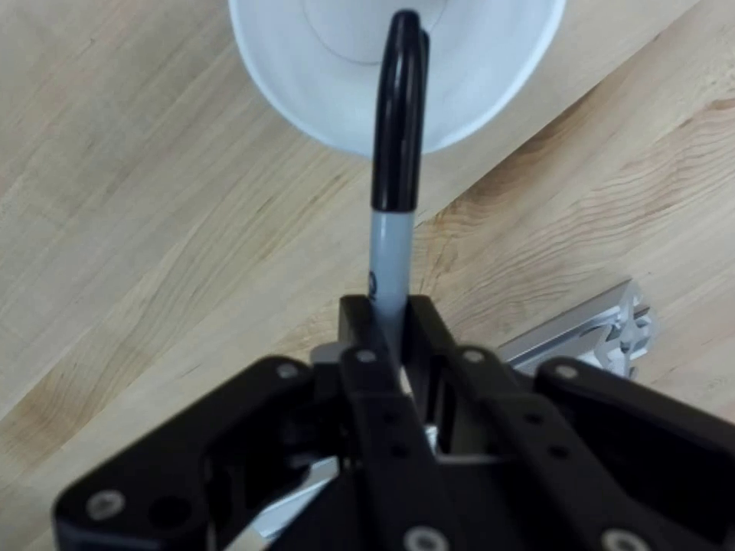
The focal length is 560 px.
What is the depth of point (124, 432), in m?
0.39
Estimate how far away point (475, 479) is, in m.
0.09
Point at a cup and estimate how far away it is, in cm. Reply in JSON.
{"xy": [339, 29], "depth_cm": 25.1}
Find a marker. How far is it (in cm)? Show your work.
Pixel: (396, 154)
Opposite edges: (372, 185), (417, 188)
Apparent span = √((417 − 372)² + (188 − 185)²) = 45 px
Actual span ≈ 1.2 cm
Distance from the camera = focal length × actual span / apparent span = 560 × 1.2 / 45 = 14.9 cm
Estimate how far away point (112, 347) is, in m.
0.35
